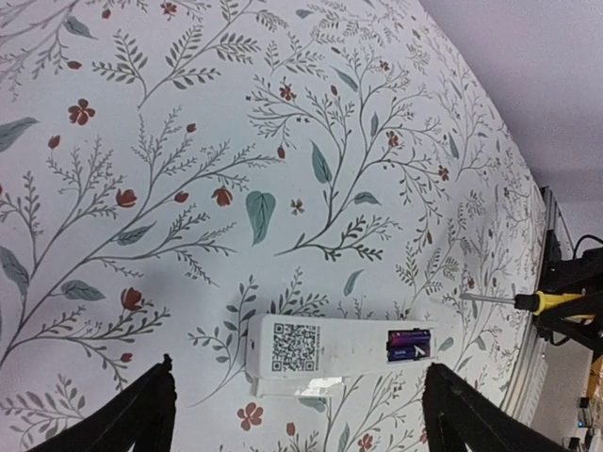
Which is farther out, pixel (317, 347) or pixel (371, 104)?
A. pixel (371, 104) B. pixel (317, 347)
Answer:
A
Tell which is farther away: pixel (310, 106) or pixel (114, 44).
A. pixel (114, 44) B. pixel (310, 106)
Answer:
B
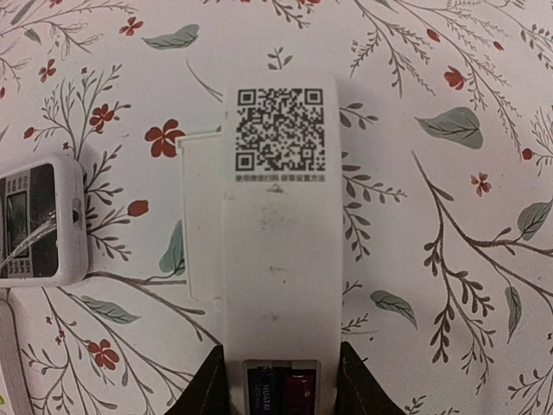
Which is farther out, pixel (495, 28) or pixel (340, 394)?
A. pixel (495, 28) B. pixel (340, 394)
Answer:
A
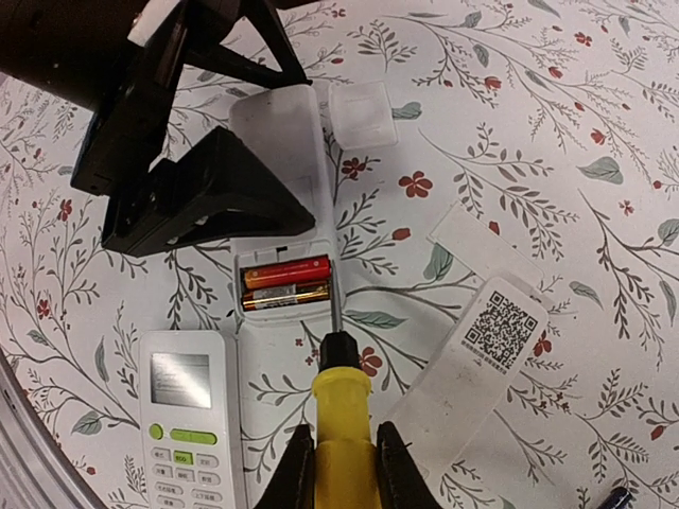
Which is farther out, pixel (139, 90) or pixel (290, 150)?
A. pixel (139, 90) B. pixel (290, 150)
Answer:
B
